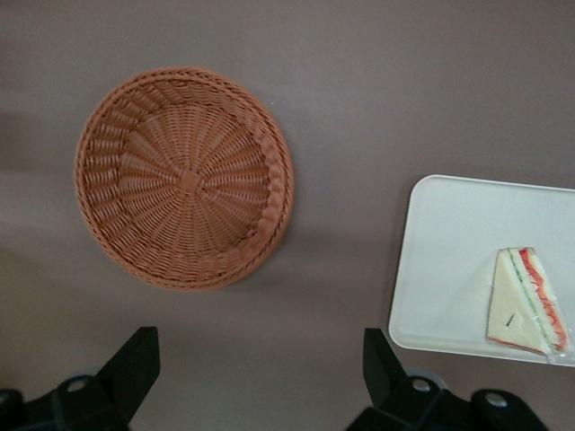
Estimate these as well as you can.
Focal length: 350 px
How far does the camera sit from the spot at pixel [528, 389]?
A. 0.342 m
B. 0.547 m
B. 0.547 m
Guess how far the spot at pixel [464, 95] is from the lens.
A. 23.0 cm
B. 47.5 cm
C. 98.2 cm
B. 47.5 cm
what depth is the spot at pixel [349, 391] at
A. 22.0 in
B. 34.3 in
A. 22.0 in
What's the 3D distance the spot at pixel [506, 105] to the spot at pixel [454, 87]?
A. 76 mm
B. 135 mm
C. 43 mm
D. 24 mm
A. 76 mm
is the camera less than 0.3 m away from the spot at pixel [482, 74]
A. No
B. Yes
A. No
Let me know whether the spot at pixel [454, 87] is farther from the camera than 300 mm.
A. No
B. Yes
B. Yes
